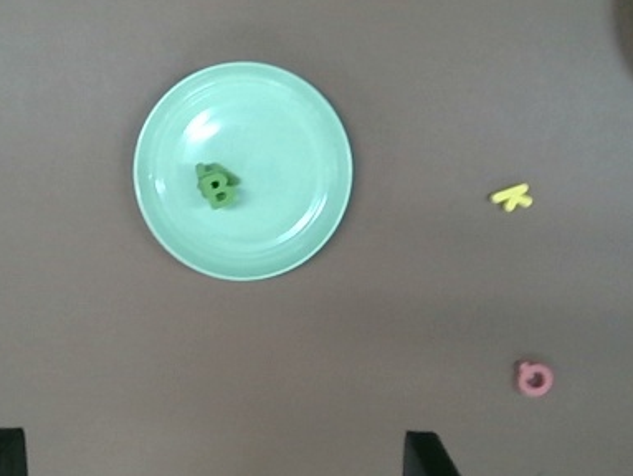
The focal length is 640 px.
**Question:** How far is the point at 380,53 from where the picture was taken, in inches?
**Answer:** About 23.8 in

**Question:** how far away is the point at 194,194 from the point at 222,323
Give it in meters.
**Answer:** About 0.131 m

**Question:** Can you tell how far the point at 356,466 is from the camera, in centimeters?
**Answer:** About 66.7 cm

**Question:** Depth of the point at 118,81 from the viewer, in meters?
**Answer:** About 0.585 m

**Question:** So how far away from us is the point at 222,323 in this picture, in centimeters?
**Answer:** About 63.0 cm

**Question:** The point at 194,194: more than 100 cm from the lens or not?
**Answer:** No

